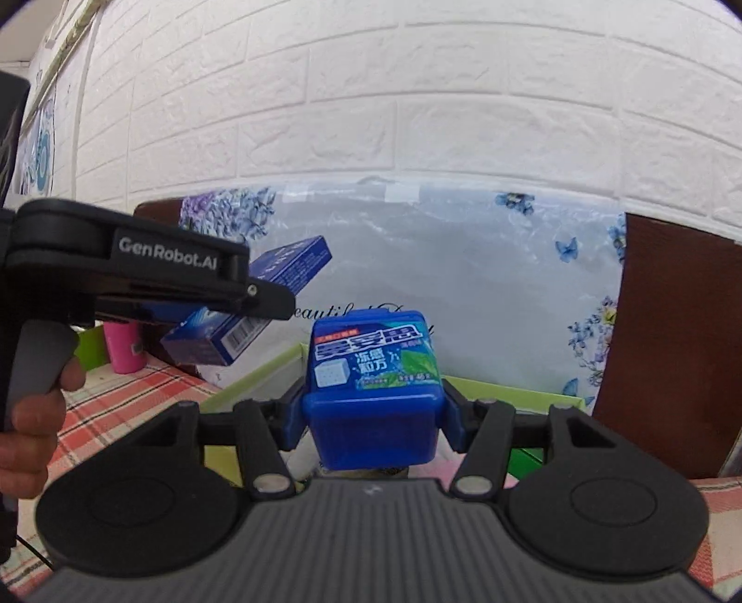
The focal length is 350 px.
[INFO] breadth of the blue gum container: 4.7 cm
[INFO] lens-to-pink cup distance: 43.4 cm
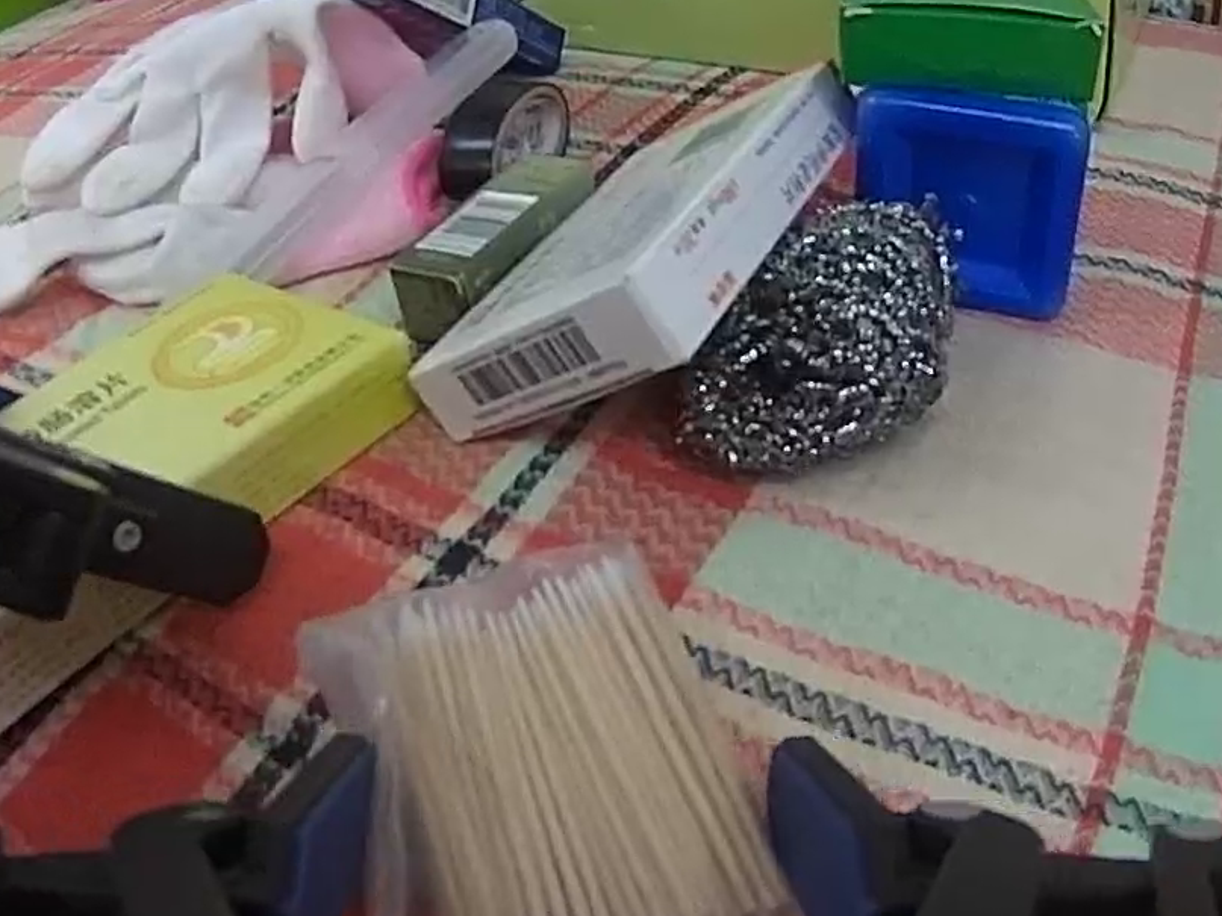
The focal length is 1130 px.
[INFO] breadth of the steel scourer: 4.4 cm
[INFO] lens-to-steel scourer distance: 21.0 cm
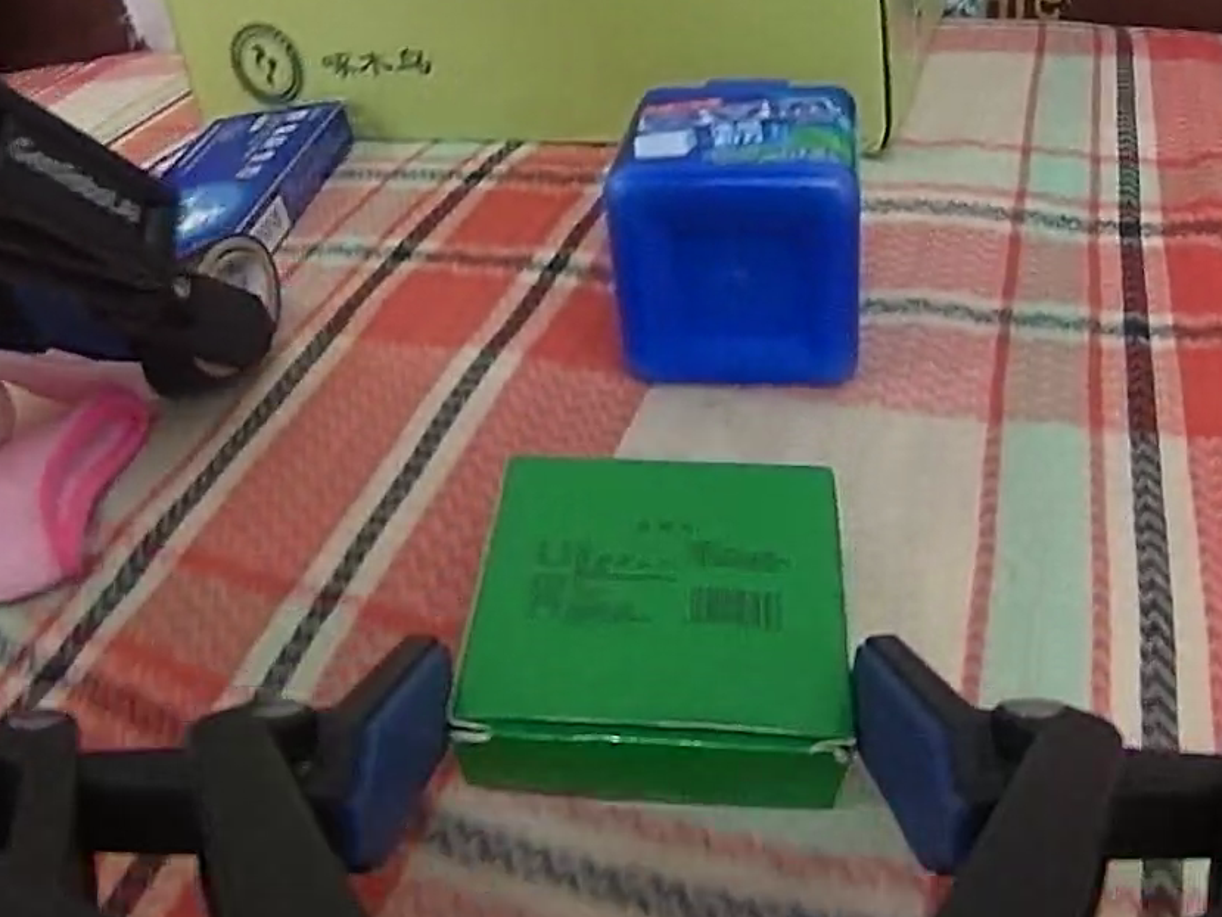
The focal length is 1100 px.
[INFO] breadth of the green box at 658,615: 4.8 cm
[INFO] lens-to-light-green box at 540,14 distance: 33.8 cm
